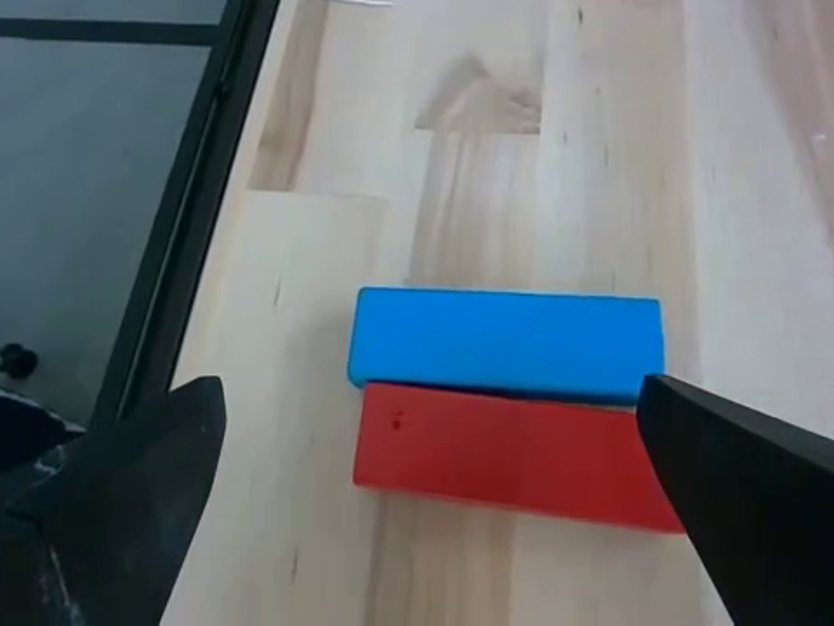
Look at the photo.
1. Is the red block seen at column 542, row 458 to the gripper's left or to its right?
From what I can see, right.
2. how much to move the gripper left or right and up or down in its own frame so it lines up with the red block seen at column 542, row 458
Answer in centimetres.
You'd move 2.4 cm to the right and 2.1 cm down.
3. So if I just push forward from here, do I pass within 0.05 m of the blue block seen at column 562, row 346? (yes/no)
Yes
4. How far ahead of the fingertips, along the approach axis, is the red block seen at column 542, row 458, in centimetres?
1.2 cm or so.
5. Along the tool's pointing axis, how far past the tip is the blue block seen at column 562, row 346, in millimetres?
Around 27 mm to go.
